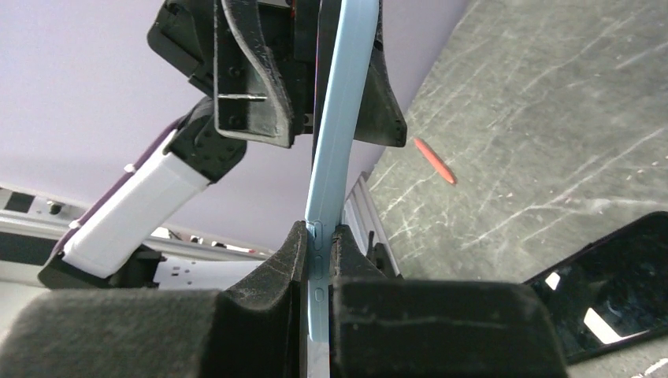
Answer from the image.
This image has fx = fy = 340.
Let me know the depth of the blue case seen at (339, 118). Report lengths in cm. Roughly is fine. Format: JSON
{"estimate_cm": 12}
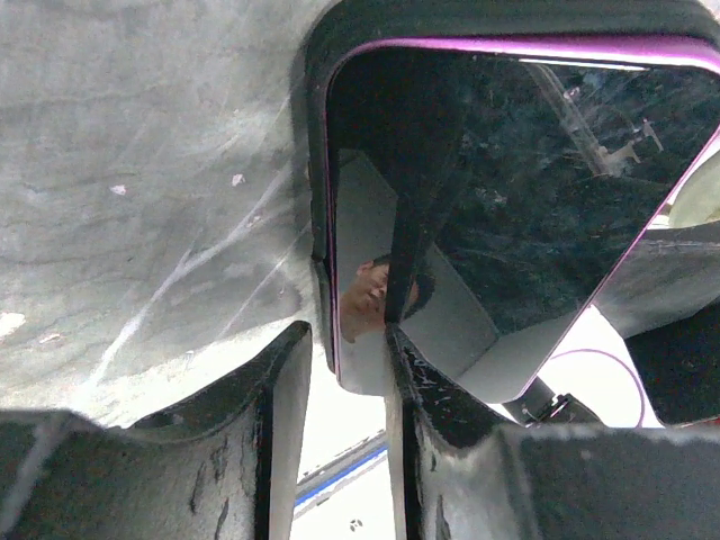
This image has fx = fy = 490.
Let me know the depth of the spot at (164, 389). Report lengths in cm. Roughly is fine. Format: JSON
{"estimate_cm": 14}
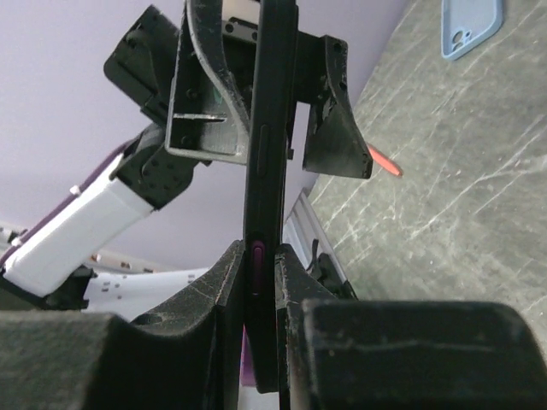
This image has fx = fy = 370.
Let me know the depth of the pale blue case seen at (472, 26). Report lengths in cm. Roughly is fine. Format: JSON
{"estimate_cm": 44}
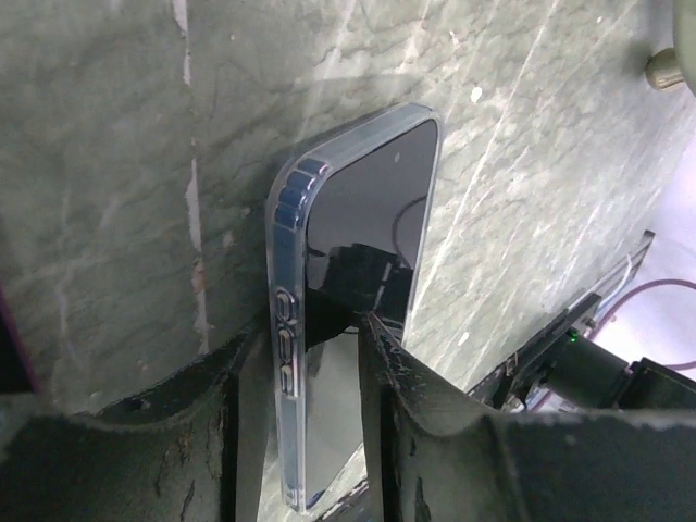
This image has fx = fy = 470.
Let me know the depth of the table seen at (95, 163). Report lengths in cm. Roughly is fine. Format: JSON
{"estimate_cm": 9}
